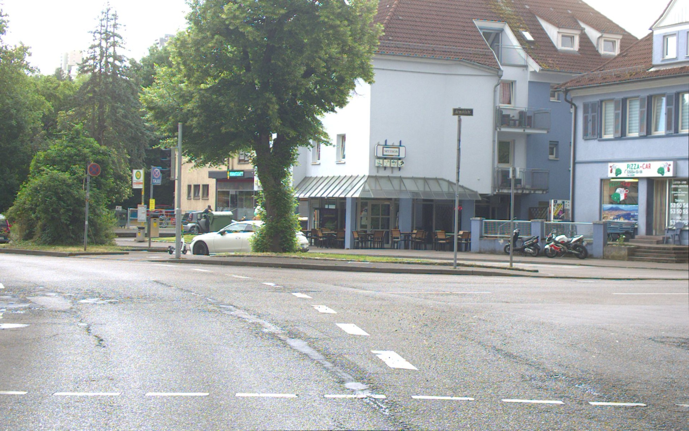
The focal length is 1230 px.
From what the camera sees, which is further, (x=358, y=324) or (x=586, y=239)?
(x=586, y=239)

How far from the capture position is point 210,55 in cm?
3477

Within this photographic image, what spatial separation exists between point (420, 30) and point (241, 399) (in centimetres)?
4963

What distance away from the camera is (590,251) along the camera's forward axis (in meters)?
47.3

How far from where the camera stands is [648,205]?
50231mm

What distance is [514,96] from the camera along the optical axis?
5978cm

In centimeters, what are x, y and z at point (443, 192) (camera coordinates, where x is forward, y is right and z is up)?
(5640, 463, 83)

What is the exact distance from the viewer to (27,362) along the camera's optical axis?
1168 centimetres

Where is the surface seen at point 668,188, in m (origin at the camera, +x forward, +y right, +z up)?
(49.74, 13.18, 0.90)

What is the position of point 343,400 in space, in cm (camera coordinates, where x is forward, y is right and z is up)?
(978, 1, -149)

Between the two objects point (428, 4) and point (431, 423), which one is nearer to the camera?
point (431, 423)

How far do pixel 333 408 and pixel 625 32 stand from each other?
56.1m

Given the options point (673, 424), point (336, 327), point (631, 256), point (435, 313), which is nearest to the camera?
point (673, 424)

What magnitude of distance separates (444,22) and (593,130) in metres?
9.88

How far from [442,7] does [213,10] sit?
27.3 m

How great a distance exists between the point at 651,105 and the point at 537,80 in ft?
34.3

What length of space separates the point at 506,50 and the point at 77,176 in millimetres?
24685

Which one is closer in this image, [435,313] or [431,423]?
[431,423]

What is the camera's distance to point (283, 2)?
3447 cm

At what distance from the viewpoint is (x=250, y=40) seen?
35.8 meters

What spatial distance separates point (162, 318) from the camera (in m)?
16.5

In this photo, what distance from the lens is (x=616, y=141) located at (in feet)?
171

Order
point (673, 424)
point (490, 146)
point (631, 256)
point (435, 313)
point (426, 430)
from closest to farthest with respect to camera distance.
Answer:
point (426, 430), point (673, 424), point (435, 313), point (631, 256), point (490, 146)
